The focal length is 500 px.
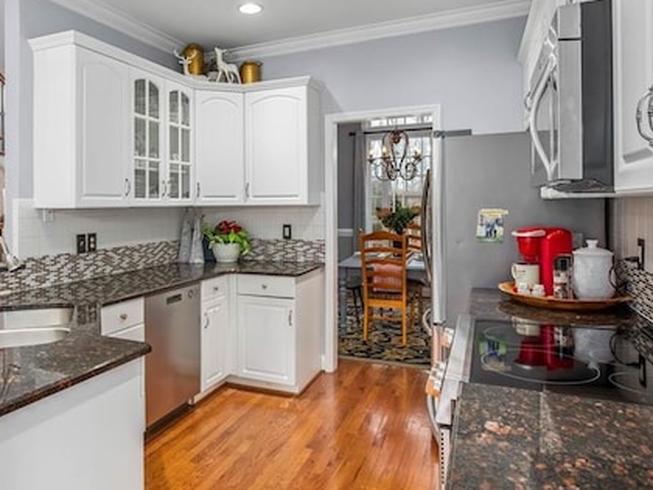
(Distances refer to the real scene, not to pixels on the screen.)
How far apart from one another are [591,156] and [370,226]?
628 centimetres

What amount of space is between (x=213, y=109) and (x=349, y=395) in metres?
2.24

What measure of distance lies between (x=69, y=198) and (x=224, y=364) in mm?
1579

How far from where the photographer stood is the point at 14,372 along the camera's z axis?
1.24 metres

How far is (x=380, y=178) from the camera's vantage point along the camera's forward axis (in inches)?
278

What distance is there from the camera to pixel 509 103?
11.2 feet

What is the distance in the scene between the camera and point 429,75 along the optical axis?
11.6ft

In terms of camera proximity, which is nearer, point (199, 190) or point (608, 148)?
point (608, 148)

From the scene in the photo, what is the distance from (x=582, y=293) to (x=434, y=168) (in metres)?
1.05

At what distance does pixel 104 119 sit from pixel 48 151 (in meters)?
0.35

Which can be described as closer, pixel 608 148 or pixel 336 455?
pixel 608 148

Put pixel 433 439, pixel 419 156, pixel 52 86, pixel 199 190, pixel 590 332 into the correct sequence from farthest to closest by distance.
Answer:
pixel 419 156 > pixel 199 190 > pixel 433 439 > pixel 52 86 > pixel 590 332

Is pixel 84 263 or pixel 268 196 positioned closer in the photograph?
pixel 84 263

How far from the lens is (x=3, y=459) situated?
1.08 meters

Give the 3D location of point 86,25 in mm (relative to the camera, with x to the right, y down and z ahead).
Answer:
(-1494, -1365, 2864)

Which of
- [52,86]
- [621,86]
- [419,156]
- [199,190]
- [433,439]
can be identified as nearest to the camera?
[621,86]

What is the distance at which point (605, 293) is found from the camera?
2.22 metres

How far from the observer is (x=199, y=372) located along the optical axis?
3156mm

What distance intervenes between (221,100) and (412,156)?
12.9 feet

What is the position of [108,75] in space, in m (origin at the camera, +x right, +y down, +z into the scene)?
(-1.25, -0.97, 2.66)

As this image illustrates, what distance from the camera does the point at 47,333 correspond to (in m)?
2.12

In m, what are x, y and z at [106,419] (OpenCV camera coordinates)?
(-0.62, 0.49, 1.37)

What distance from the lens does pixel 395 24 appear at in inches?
137
